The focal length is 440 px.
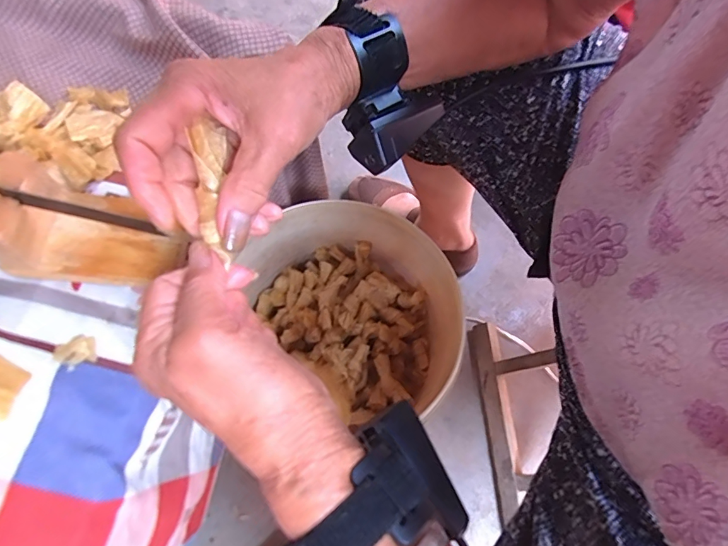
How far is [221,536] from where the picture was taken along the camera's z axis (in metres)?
0.58

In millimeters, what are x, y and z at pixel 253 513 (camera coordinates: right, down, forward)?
(-150, 325, 588)

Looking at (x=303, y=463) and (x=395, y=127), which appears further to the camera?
(x=395, y=127)

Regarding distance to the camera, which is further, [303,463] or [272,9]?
[272,9]

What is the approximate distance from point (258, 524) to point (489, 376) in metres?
0.39

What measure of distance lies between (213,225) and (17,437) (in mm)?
190

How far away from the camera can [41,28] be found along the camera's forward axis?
39.2cm

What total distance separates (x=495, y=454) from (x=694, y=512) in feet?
1.55

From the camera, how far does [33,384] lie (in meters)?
0.28

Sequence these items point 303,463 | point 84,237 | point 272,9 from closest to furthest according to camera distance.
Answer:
1. point 303,463
2. point 84,237
3. point 272,9

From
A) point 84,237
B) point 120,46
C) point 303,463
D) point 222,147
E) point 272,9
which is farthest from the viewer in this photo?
point 272,9

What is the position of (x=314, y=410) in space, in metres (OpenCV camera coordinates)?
(-0.021, 0.059, 0.186)

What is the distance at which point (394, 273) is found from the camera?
22.76 inches

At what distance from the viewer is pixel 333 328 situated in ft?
1.78

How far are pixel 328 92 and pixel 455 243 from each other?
449mm

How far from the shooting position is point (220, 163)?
0.23 meters

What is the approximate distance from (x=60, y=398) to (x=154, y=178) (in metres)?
0.17

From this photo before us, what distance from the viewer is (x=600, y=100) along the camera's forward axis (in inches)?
9.95

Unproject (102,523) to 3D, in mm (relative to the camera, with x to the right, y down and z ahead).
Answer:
(-165, 158, 274)

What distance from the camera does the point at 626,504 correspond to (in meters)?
0.26

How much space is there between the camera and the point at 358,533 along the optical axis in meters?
0.16

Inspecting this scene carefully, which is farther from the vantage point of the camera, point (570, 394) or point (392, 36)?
point (570, 394)

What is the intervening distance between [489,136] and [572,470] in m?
0.27
